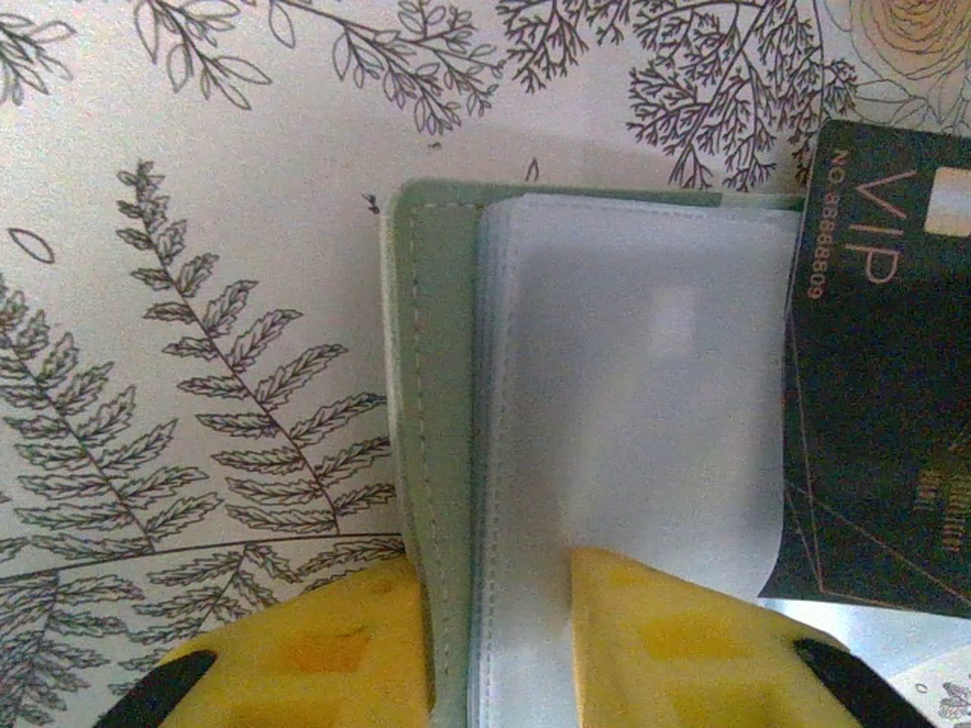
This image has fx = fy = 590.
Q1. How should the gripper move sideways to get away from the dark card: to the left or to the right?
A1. left

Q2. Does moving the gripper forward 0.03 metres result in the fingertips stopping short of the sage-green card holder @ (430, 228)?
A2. no

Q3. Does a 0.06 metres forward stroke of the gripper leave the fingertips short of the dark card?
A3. no

